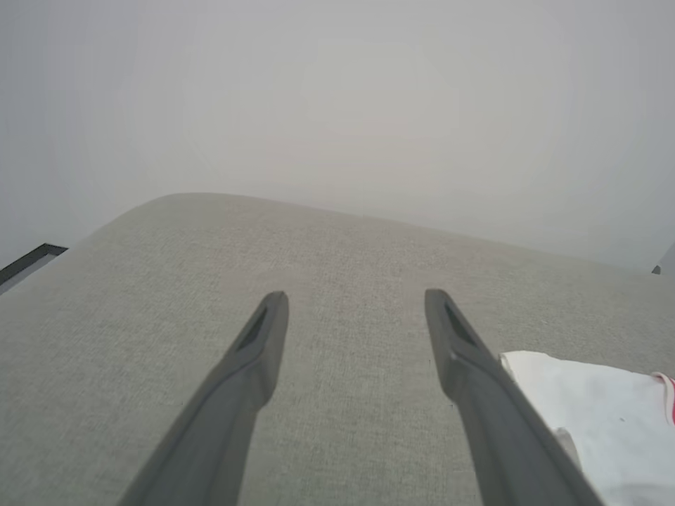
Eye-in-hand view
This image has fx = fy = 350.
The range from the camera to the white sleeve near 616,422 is 200 mm.
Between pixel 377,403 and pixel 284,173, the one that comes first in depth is pixel 377,403.
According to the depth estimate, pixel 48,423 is 195 mm from the camera.
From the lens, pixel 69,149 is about 741 mm away.
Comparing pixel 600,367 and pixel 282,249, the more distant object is pixel 282,249.
